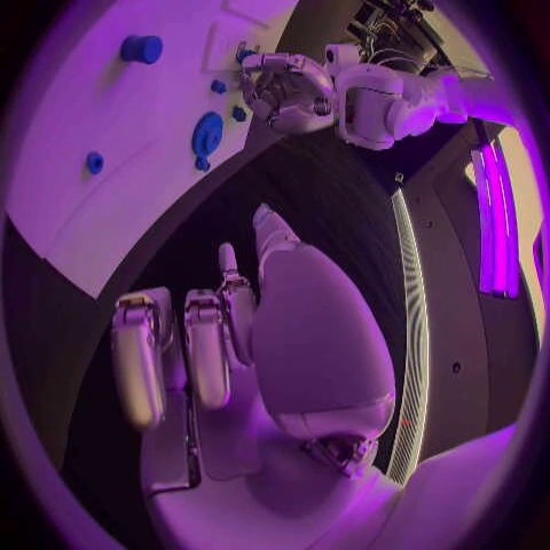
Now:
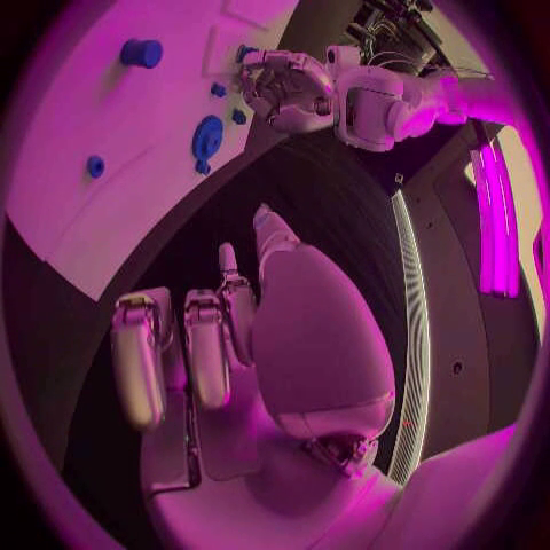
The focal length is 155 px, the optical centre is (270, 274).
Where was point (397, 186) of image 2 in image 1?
[397, 185]
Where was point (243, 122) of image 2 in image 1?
[243, 119]
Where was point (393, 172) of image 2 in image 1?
[393, 171]
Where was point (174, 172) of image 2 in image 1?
[174, 169]
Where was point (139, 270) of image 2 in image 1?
[138, 268]
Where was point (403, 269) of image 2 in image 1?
[403, 270]
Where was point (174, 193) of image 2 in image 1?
[174, 190]
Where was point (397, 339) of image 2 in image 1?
[396, 340]
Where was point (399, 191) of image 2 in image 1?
[399, 191]
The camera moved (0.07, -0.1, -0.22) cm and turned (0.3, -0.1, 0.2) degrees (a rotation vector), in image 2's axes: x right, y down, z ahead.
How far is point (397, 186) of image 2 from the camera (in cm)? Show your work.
Match in image 1: (397, 185)
Lens distortion: too large to triangulate
Depth by eye: about 193.9 cm
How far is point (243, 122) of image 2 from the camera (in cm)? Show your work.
Match in image 1: (243, 119)
Lens distortion: too large to triangulate
Depth by eye: about 22.3 cm
